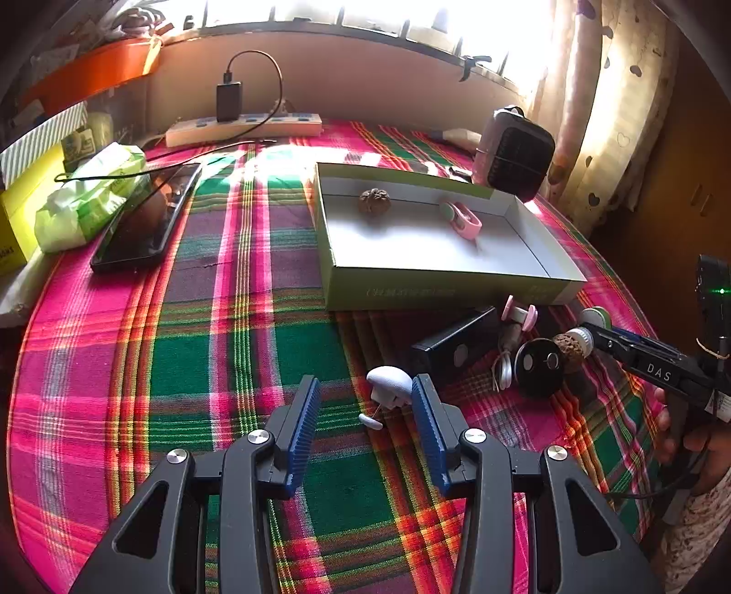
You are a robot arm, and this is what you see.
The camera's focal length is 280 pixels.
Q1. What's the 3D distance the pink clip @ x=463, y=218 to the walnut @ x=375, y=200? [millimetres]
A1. 89 mm

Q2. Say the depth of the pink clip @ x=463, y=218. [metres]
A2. 0.251 m

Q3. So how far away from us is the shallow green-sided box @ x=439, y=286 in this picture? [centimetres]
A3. 17.0 cm

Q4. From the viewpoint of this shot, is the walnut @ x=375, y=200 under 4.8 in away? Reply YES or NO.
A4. NO

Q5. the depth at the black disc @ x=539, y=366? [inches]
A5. 6.1 in

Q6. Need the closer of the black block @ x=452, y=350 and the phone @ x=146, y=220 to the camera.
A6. the black block

